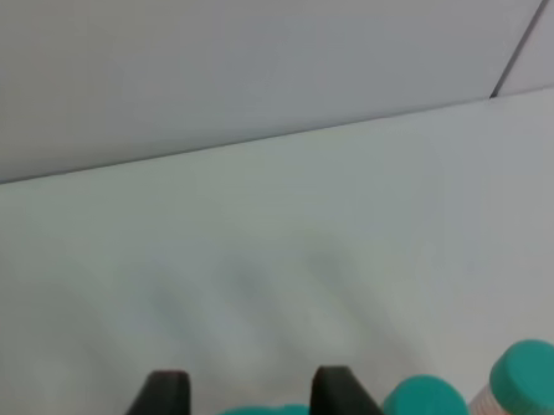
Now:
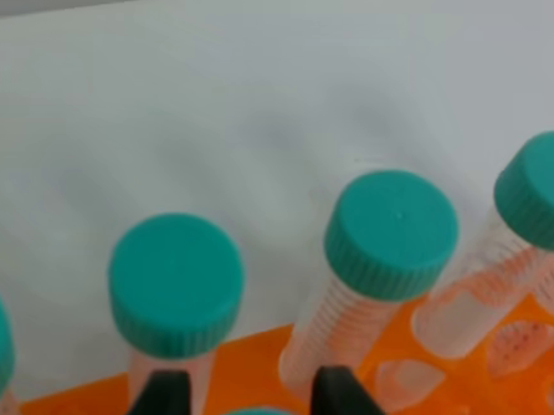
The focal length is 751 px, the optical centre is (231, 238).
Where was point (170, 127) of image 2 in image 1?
[147, 283]
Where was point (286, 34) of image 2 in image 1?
[251, 192]
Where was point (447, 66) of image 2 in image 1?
[389, 222]
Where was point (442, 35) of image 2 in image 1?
[386, 192]
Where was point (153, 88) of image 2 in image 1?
[134, 246]
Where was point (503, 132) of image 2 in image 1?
[433, 286]
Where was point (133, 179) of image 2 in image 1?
[114, 333]
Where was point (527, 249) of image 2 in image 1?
out of view
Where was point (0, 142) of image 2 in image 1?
[1, 300]
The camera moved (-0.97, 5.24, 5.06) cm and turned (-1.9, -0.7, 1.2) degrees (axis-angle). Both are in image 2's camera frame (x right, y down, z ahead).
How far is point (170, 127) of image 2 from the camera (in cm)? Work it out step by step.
Same point in image 1: (147, 283)
Lens distortion: small
Corrected for the turn = (147, 283) rotated by (1.9, 0.7, -1.2) degrees = (157, 260)
Parallax in y = 260 - 127 = 133 px
Pixels from centre = 260 - 238 = 22 px
Depth = (focal length * move down - pixels from centre * move ahead) / parallax = (751 * 5.24 - 22 * 5.06) / 133 = (3935.24 - 111.32) / 133 = 3823.92 / 133 = 28.8 cm
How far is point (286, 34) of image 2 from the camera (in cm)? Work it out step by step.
Same point in image 1: (251, 192)
Lens distortion: small
Corrected for the turn = (251, 192) rotated by (1.9, 0.7, -1.2) degrees = (259, 166)
Parallax in y = 166 - 34 = 132 px
Pixels from centre = 166 - 238 = -72 px
Depth = (focal length * move down - pixels from centre * move ahead) / parallax = (751 * 5.24 - (-72) * 5.06) / 132 = (3935.24 - (-364.32)) / 132 = 4299.56 / 132 = 32.6 cm
